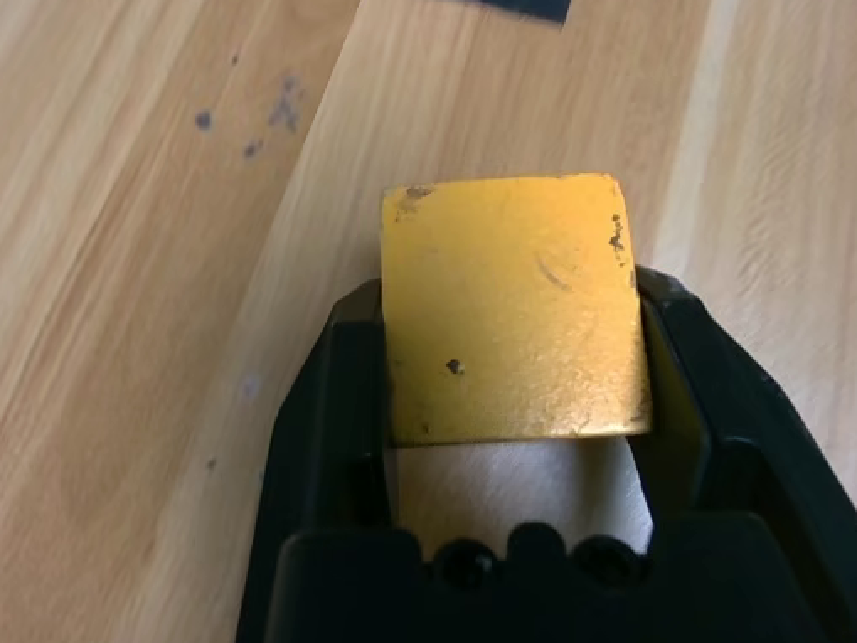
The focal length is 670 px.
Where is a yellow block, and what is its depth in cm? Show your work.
Position in the image: (514, 330)
Endpoints: (502, 178), (522, 439)
Span in the image = √((522 - 502)² + (439 - 178)²) = 262 px
True span ≈ 4.0 cm
Depth = focal length × true span / span in the image = 670 × 4.0 / 262 = 10.2 cm
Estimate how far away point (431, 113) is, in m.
0.152
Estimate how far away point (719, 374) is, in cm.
8.6
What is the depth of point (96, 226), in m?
0.148
